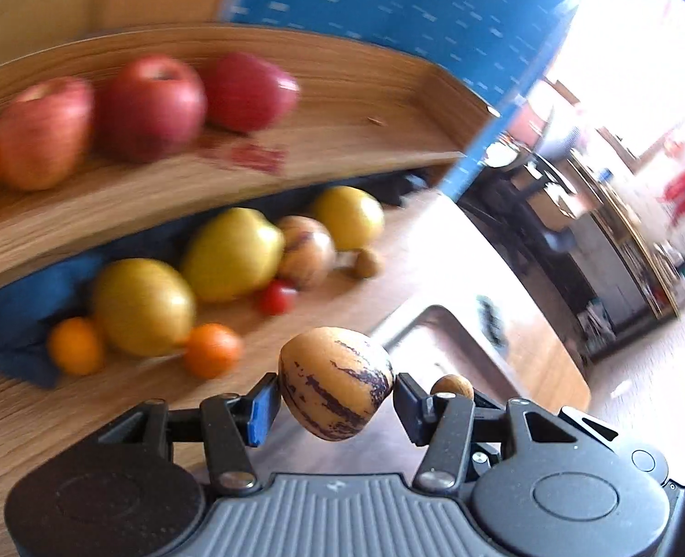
the wooden shelf near (334, 133) minus the apples near (151, 105) depth	13.2 centimetres
estimated 3D distance, the apples near (151, 105) to the wooden shelf near (334, 133)	16.5 centimetres
shallower of the spot at pixel (278, 12) and the spot at pixel (108, 407)	The spot at pixel (108, 407)
measured depth of the spot at pixel (532, 332)	35.4 centimetres
the spot at pixel (128, 385) distance from viewpoint	16.4 centimetres
further back: the spot at pixel (131, 92) or the spot at pixel (402, 249)	The spot at pixel (402, 249)
distance between the spot at pixel (131, 92) and the spot at pixel (108, 407)	17.6 centimetres
